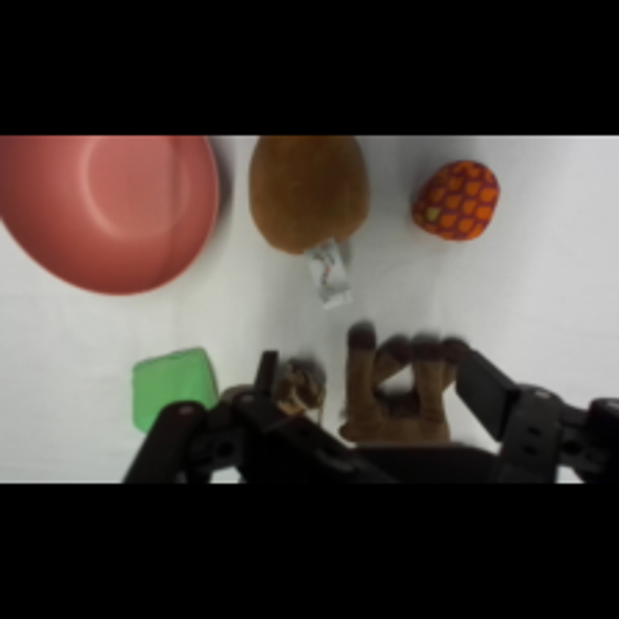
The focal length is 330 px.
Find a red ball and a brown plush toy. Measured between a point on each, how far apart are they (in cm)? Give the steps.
Red ball: at (457, 200), depth ≈ 26.5 cm
Brown plush toy: at (396, 429), depth ≈ 34.2 cm
Offset in the image plane ≈ 21.1 cm
Depth offset = 34.2 - 26.5 = 7.7 cm
Total distance = sqrt(offset in the image plane^2 + depth offset^2) = sqrt(21.1^2 + 7.7^2) = 22.5 cm
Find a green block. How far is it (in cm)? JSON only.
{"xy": [172, 388], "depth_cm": 34.6}
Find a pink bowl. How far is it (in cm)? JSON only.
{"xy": [111, 208], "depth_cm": 31.2}
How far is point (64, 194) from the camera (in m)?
0.298
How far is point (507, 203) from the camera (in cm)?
31.2
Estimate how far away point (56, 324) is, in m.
0.353
